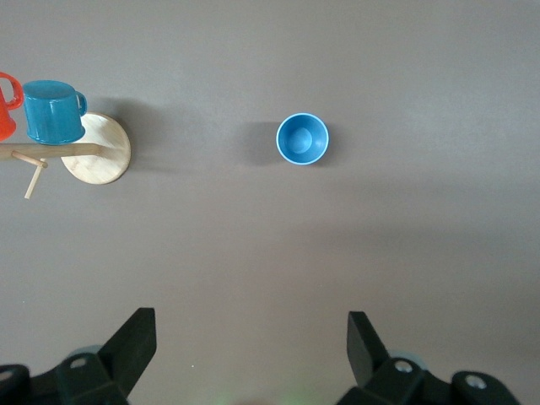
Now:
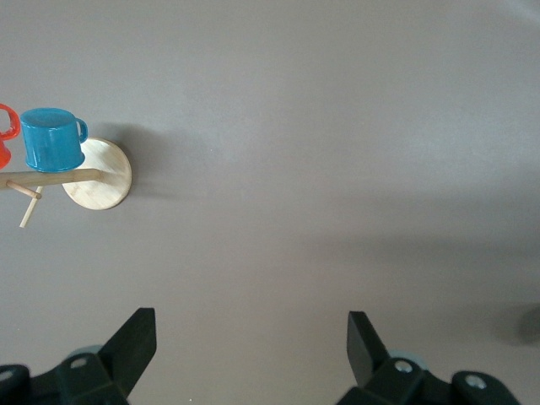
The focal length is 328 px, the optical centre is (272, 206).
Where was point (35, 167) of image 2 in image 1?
[36, 139]
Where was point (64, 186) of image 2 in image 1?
[64, 160]
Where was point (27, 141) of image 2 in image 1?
[28, 113]
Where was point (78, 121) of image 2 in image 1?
[78, 95]
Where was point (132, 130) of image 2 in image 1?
[130, 104]
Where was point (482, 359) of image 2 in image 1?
[467, 323]
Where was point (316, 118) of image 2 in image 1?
[312, 92]
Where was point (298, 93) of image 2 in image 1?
[294, 67]
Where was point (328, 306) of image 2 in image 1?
[323, 275]
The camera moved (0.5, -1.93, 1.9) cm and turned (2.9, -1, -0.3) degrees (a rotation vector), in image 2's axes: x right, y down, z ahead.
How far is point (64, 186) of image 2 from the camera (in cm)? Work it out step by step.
In image 1: (64, 160)
Lens distortion: small
Without the rotation = (64, 160) rotated by (-2.9, 1, 0.3) degrees = (73, 176)
Disparity in y = 176 - 186 = -10 px
Pixels from centre = 176 - 206 = -30 px
Depth = (focal length · move down - pixels from centre · move ahead) / disparity = (328 · (-1.93) - (-30) · 1.9) / (-10) = (-633.04 - (-57)) / (-10) = -576.04 / (-10) = 57.6 cm
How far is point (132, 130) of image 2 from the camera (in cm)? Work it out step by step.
In image 1: (130, 104)
Lens distortion: small
Without the rotation = (130, 104) rotated by (-2.9, 1, 0.3) degrees = (139, 122)
Disparity in y = 122 - 130 = -8 px, too small to triangulate
Estimated depth ≈ 58.1 cm
